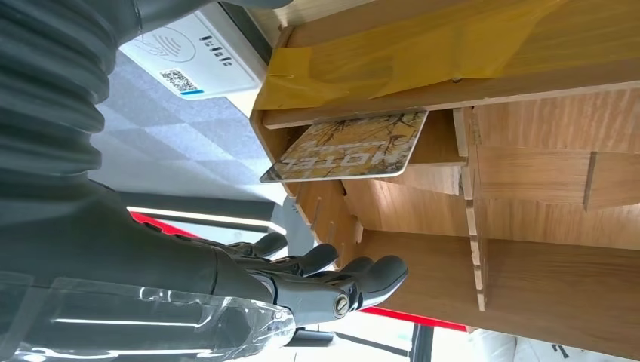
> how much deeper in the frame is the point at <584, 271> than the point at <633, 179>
Along the optical axis, the point at <584, 271> lies beyond the point at <633, 179> by 0.048 m.
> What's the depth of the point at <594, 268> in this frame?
The distance between the lens and the point at <594, 268> is 0.197 m.
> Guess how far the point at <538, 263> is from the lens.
The camera is separated from the point at <538, 263> by 0.211 m.
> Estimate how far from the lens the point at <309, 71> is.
The point at <309, 71> sits 0.170 m from the camera.
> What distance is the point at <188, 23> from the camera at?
The distance between the camera and the point at <188, 23> comes out to 0.170 m.
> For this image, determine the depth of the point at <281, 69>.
The point at <281, 69> appears at a camera distance of 0.177 m.
